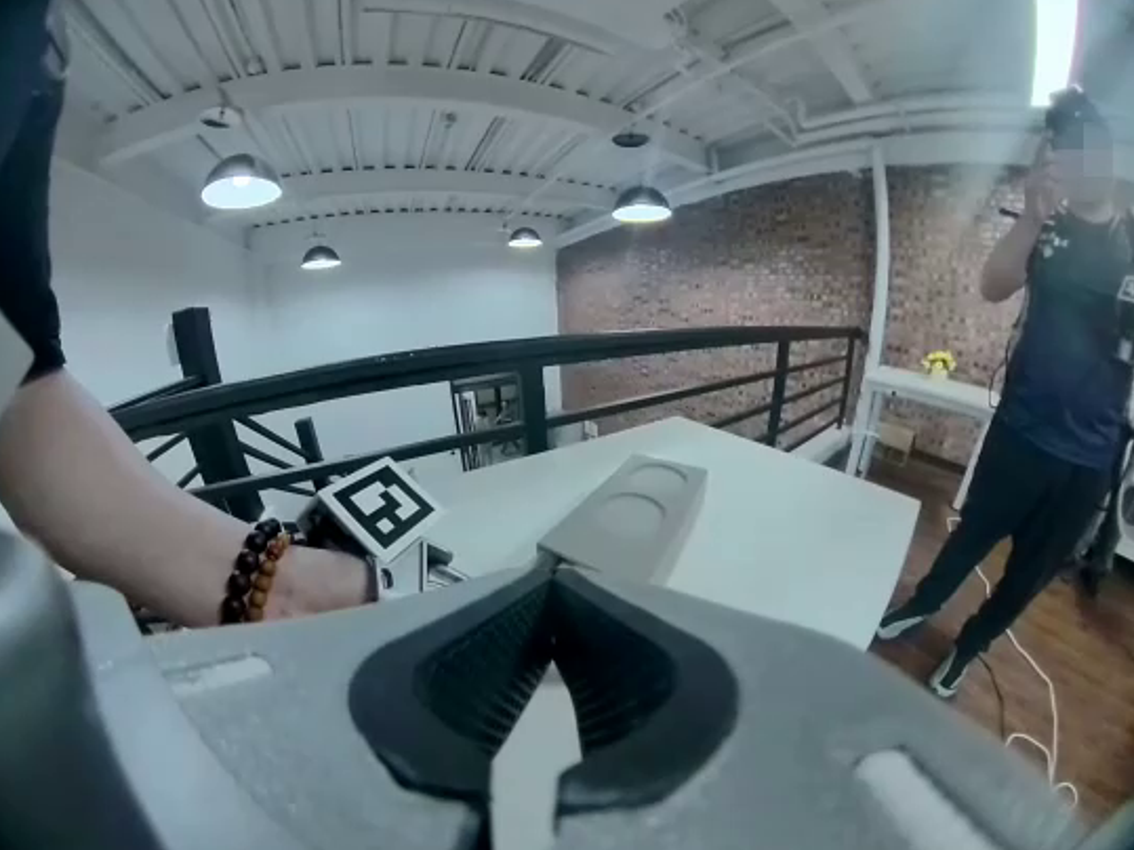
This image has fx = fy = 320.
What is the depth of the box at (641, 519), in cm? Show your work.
Physical size ≈ 12.0 cm
Edges: (590, 494), (684, 541)
Apparent size = √((684 − 590)² + (541 − 494)²) = 105 px
Depth = focal length × physical size ÷ apparent size = 320 × 12.0 ÷ 105 = 36.6 cm
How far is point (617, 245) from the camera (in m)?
4.73
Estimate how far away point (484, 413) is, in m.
8.27
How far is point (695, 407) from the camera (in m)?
3.96
